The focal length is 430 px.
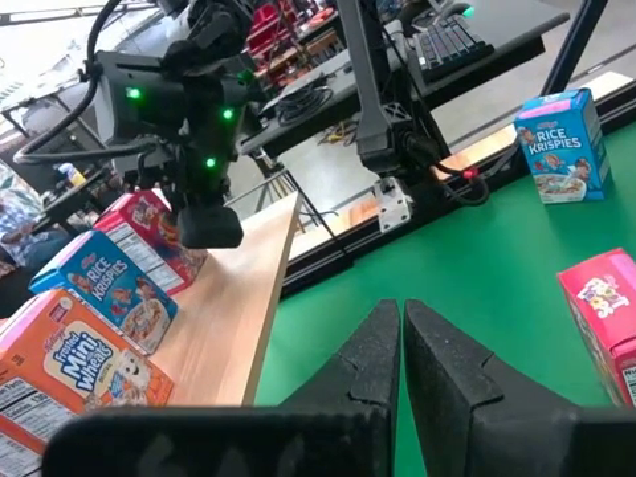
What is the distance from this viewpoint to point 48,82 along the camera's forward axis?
4414 mm

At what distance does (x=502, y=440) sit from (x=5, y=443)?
14.68 inches

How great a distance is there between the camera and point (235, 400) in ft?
1.026

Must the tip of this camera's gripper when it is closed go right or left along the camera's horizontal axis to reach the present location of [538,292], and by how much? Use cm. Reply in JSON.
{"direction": "right", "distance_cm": 20.2}

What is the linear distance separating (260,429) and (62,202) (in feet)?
13.965

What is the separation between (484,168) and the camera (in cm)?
61.8

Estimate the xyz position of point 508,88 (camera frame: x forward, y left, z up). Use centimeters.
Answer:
(282.5, -130.6, 103.3)

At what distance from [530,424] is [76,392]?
1.078 ft

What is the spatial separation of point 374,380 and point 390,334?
0.061 ft

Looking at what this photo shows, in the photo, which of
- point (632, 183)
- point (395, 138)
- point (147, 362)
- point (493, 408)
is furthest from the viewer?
point (395, 138)

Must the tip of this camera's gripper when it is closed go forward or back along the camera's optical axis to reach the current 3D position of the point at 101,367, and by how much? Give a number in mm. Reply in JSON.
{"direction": "forward", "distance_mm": 220}

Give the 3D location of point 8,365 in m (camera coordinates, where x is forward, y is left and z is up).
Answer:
(0.275, 0.184, -0.076)

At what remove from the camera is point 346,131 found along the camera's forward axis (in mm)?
3827

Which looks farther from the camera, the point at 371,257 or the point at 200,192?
the point at 371,257

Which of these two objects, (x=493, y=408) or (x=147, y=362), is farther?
(x=147, y=362)

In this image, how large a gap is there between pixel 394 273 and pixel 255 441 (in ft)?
1.811

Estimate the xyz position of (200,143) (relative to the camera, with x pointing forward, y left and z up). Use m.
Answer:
(0.437, 0.114, 0.093)

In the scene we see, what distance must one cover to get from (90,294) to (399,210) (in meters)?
0.427

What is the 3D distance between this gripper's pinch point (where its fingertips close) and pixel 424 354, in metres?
0.029

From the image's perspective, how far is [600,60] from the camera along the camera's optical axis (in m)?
2.592

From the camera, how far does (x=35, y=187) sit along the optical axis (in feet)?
12.726

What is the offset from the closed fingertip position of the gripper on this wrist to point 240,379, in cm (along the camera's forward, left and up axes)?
(22.1, 7.9, -8.6)

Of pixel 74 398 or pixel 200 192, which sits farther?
pixel 200 192

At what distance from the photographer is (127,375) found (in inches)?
13.55

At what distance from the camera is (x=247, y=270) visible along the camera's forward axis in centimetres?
48.0

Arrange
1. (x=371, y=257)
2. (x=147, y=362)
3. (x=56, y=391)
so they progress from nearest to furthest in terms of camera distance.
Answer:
(x=56, y=391) < (x=147, y=362) < (x=371, y=257)

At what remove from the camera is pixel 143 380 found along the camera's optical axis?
13.96 inches
